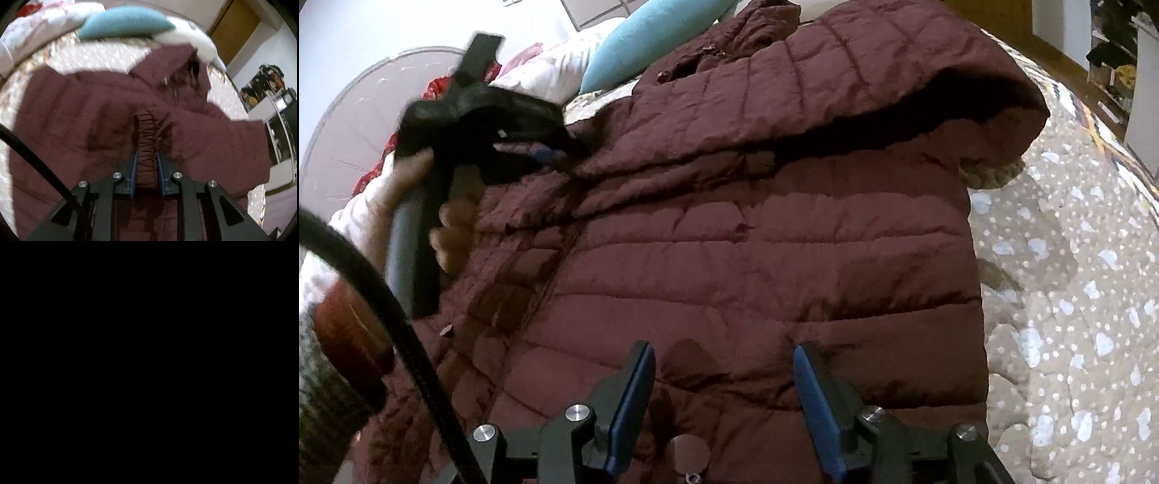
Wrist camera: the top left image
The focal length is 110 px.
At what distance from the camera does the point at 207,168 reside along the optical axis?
5.64 inches

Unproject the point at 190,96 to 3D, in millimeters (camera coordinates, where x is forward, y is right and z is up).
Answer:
(230, 93, 58)

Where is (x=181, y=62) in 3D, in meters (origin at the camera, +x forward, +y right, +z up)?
(0.283, 0.097, 0.176)

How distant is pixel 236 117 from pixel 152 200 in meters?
0.425

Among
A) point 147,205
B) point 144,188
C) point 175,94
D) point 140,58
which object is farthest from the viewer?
point 140,58

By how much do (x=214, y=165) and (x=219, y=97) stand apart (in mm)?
322

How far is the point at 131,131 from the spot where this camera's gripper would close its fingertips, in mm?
38

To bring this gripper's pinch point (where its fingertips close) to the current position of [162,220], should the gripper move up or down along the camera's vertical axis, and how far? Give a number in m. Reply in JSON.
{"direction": "down", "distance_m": 0.094}

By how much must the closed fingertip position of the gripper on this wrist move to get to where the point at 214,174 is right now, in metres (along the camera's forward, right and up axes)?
(0.010, 0.102, -0.042)

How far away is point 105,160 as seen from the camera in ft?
0.411

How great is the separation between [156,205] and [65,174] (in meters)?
0.119

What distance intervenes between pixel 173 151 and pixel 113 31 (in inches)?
19.31

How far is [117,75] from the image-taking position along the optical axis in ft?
0.708

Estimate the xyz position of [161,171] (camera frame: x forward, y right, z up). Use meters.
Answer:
(0.083, 0.011, -0.037)

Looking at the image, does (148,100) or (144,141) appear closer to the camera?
(144,141)

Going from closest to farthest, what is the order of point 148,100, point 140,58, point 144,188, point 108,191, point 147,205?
point 108,191, point 144,188, point 147,205, point 148,100, point 140,58

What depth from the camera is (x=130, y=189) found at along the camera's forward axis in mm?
66

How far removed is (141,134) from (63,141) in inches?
3.98

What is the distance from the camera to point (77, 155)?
0.116 metres

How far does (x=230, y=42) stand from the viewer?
156.7 centimetres

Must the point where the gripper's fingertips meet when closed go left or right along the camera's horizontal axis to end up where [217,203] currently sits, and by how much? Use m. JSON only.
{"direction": "right", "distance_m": 0.042}

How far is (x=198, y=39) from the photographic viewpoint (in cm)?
41.4

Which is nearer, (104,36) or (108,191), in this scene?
(108,191)

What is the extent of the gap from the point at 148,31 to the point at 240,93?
7.017 ft

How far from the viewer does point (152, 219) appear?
0.110 metres

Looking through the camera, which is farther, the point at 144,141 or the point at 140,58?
the point at 140,58

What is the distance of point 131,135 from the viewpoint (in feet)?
0.485
